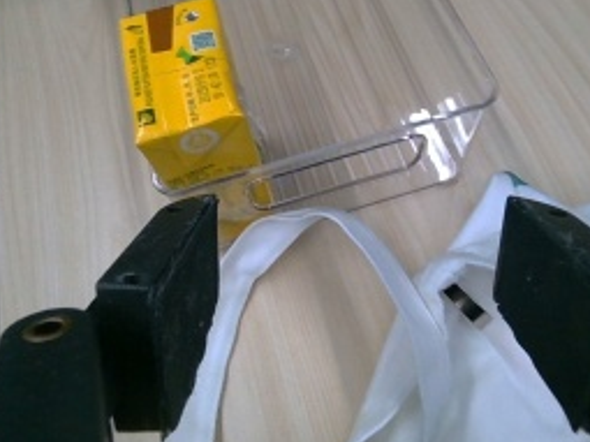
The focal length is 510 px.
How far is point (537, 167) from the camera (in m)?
0.288
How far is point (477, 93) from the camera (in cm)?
31.3
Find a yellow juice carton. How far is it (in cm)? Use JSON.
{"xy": [195, 142], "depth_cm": 18.7}
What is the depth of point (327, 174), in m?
0.295
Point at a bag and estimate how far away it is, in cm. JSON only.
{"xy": [461, 410], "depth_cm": 20.9}
